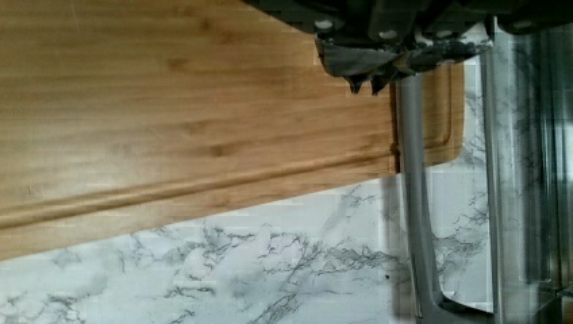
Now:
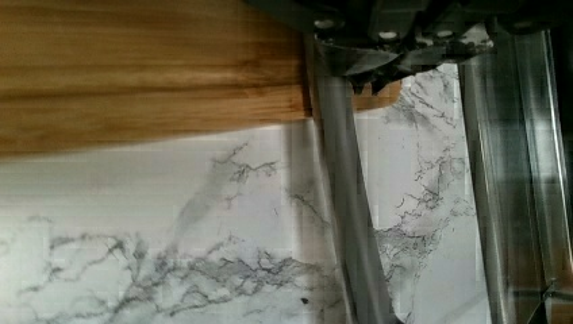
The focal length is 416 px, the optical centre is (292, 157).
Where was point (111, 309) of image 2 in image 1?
[292, 269]
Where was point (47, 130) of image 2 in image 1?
[279, 189]
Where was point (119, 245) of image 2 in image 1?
[297, 238]
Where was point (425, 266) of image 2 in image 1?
[470, 263]
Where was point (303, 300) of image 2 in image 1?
[386, 276]
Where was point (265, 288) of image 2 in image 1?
[365, 266]
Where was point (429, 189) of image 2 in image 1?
[479, 211]
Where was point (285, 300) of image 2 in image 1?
[376, 275]
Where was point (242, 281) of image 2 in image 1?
[353, 261]
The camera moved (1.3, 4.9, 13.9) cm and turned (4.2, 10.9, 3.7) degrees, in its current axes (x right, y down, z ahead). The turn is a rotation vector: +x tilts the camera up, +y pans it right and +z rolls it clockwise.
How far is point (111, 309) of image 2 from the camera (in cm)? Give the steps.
In image 1: (292, 269)
Lens distortion: small
Corrected for the turn = (292, 269) rotated by (-4.2, -10.9, -3.7) degrees = (220, 307)
Disparity in x = 220 - 111 = 109 px
Pixels from centre = 220 - 292 = -72 px
Depth = (focal length · move right - pixels from centre · move ahead) / disparity = (416 · 1.3 - (-72) · 13.9) / 109 = (540.8 - (-1000.8)) / 109 = 1541.6 / 109 = 14.1 cm
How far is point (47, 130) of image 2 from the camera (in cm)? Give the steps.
In image 1: (279, 189)
Lens distortion: small
Corrected for the turn = (279, 189) rotated by (-4.2, -10.9, -3.7) degrees = (201, 225)
Disparity in x = 201 - 47 = 154 px
Pixels from centre = 201 - 292 = -91 px
Depth = (focal length · move right - pixels from centre · move ahead) / disparity = (416 · 1.3 - (-91) · 13.9) / 154 = (540.8 - (-1264.9)) / 154 = 1805.7 / 154 = 11.7 cm
